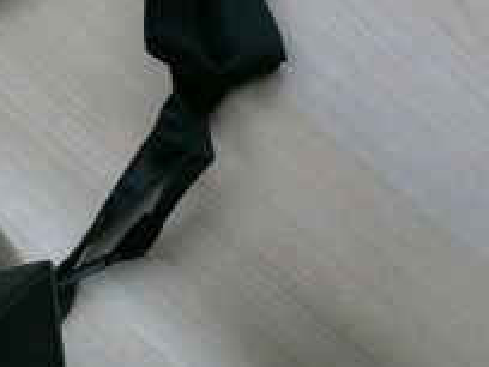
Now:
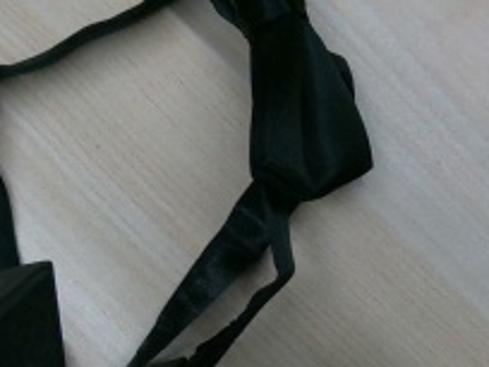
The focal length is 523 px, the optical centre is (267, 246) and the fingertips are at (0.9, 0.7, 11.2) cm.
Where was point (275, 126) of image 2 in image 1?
[163, 1]
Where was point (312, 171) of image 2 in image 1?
[214, 53]
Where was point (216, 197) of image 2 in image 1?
[145, 104]
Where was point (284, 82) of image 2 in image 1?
out of view
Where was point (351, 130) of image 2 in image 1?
[256, 20]
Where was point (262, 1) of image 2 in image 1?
out of view
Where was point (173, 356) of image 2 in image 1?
[107, 249]
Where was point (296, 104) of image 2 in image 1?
out of view
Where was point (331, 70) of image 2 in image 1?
out of view
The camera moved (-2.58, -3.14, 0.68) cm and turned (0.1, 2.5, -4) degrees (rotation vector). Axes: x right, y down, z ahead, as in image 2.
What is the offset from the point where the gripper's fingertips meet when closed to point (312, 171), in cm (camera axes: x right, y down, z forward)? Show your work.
Match in image 1: (214, 53)
Lens distortion: small
With the camera's turn undone = (214, 53) rotated by (-0.1, -2.5, 4) degrees = (205, 49)
Shift in y = 49 - 171 = -122 px
Pixels from centre = 49 - 246 = -197 px
Depth = (focal length × move down - pixels from centre × move ahead) / shift = (523 × (-3.14) - (-197) × 0.68) / (-122) = (-1642.22 - (-133.96)) / (-122) = -1508.26 / (-122) = 12.4 cm
Right of the camera = (x - centre x) × depth / focal length = (312 - 267) × 12.4 / 523 = 1.1 cm
Down from the camera = (y - centre y) × depth / focal length = (171 - 246) × 12.4 / 523 = -1.8 cm
From the fingertips = (right, down, depth) - fingertips = (1.1, -1.8, 12.4) - (0.9, 0.7, 11.2) = (0.2, -2.5, 1.2) cm
If I closed now, would that point be between the fingertips? no
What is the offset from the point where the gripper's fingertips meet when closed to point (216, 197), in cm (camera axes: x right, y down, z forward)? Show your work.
Match in image 1: (145, 104)
Lens distortion: small
With the camera's turn undone = (145, 104) rotated by (-0.1, -2.5, 4) degrees = (131, 94)
Shift in y = 94 - 197 = -103 px
Pixels from centre = 94 - 246 = -152 px
Depth = (focal length × move down - pixels from centre × move ahead) / shift = (523 × (-3.14) - (-152) × 0.68) / (-103) = (-1642.22 - (-103.36)) / (-103) = -1538.86 / (-103) = 14.9 cm
Right of the camera = (x - centre x) × depth / focal length = (216 - 267) × 14.9 / 523 = -1.5 cm
Down from the camera = (y - centre y) × depth / focal length = (197 - 246) × 14.9 / 523 = -1.4 cm
From the fingertips = (right, down, depth) - fingertips = (-1.5, -1.4, 14.9) - (0.9, 0.7, 11.2) = (-2.4, -2.1, 3.7) cm
If I closed now, would that point be between the fingertips? no
